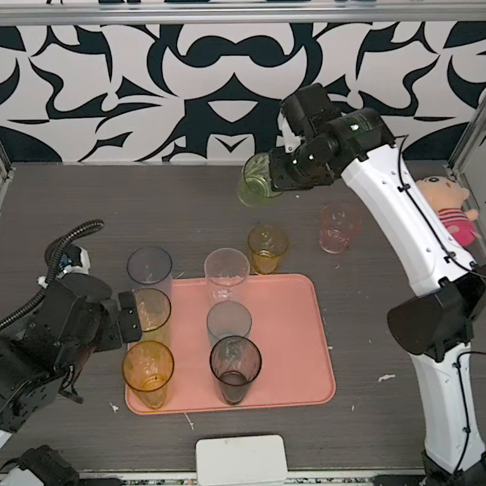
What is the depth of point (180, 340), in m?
0.943
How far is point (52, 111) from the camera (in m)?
1.160
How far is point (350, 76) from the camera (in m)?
1.106
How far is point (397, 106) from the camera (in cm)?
116.5
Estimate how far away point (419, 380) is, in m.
0.637
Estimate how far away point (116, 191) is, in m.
1.233
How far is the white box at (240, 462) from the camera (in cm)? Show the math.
Edge pixels: (193, 462), (287, 462)
True size ≈ 14.7 cm
Apparent size = 287 - 193 = 94 px
Focal length ≈ 480 px
Depth = focal length * true size / apparent size = 480 * 14.7 / 94 = 75.1 cm
